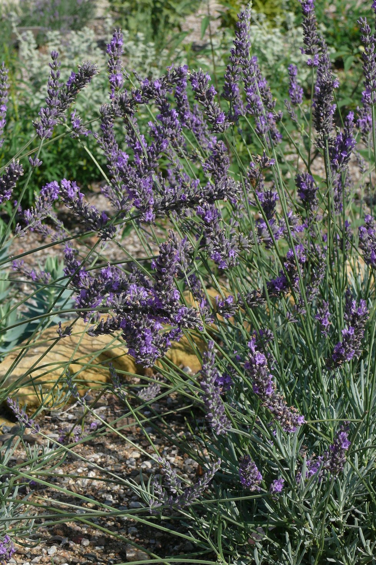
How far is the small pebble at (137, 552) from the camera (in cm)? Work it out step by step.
Edge pixels: (125, 556), (149, 557)
Real size ~ 9.0 cm
Size in the image = sqrt((149 - 125)**2 + (557 - 556)**2) = 24 px
Focal length ~ 570 px
Distance from the camera = focal length * real size / size in the image = 570 * 9.0 / 24 = 213.8 cm
